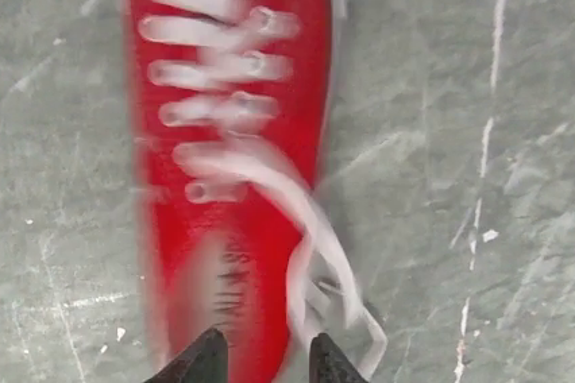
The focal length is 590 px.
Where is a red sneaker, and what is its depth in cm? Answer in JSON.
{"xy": [231, 0], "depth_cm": 25.0}
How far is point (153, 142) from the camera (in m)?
0.27
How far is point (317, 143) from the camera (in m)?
0.28
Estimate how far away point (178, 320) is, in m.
0.30
